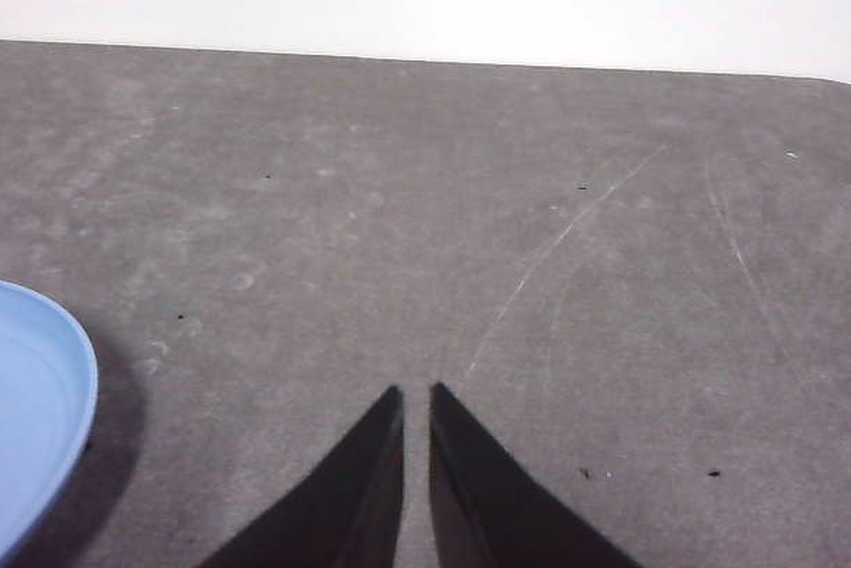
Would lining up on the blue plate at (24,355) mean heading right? No.
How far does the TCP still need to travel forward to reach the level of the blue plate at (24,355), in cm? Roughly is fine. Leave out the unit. 14
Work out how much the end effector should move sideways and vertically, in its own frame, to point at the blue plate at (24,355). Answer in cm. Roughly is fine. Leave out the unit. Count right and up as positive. (-17, -7)
